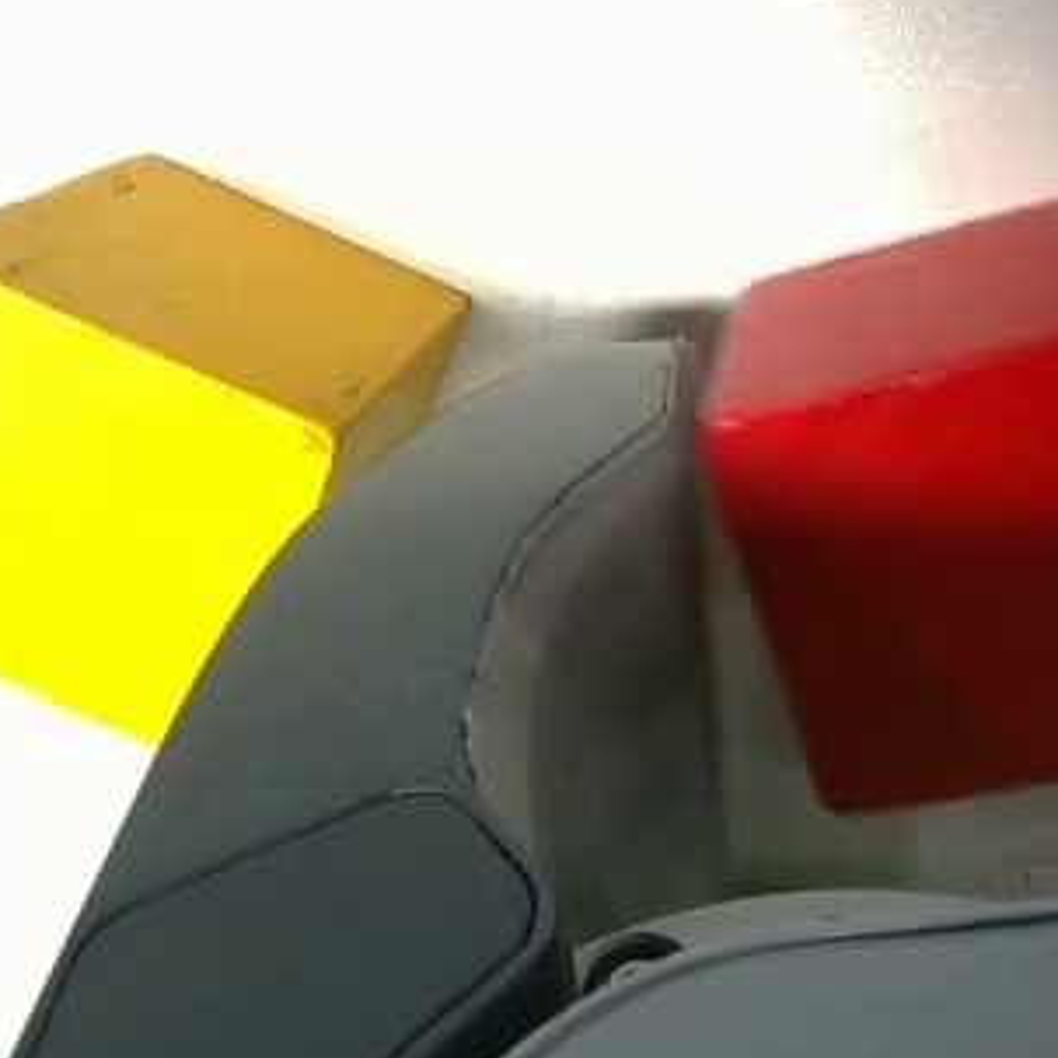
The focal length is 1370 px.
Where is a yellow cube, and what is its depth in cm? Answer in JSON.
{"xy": [99, 434], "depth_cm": 11.7}
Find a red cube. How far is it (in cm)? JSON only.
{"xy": [996, 515], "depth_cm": 10.7}
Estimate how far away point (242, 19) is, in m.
0.14
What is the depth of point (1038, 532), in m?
0.11
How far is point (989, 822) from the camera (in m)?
0.17
